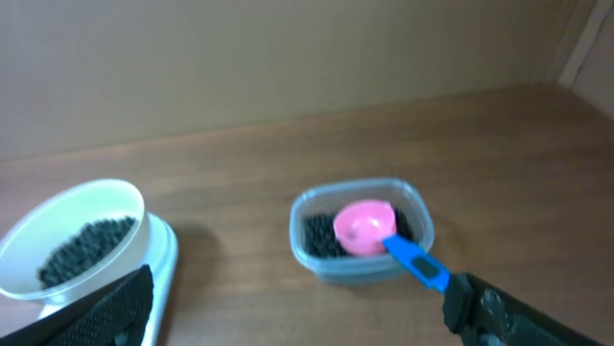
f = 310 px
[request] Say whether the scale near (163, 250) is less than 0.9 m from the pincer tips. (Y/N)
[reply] Y
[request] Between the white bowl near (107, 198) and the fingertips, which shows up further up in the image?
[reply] the white bowl near (107, 198)
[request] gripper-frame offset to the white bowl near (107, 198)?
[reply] 0.279 m to the left, 0.144 m down, 0.309 m forward
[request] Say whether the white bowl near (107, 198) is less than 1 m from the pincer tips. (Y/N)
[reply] Y
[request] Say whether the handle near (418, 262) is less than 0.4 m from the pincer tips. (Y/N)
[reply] Y
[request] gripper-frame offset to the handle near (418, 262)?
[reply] 0.108 m to the right, 0.128 m down, 0.160 m forward
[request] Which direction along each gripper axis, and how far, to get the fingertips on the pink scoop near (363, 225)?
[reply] 0.074 m to the right, 0.156 m down, 0.264 m forward
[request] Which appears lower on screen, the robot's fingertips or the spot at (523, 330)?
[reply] the spot at (523, 330)
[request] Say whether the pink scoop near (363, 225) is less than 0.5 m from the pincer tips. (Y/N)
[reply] Y
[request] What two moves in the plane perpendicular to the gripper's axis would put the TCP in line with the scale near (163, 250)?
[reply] 0.188 m to the left, 0.194 m down
